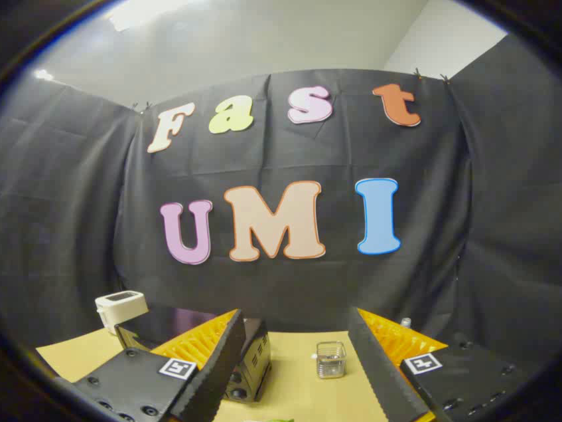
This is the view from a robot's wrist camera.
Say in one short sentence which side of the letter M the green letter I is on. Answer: The letter I is blue, not green, and it is to the right of the M.
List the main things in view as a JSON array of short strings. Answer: ["black curtain", "colorful letters", "gripper fingers", "dark box-shaped appliance", "small clear container", "white device", "yellow tabletop", "ceiling light"]
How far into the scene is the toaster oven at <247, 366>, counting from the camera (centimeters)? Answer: Depth: 31.8 cm.
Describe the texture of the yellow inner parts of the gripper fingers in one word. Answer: Ribbed
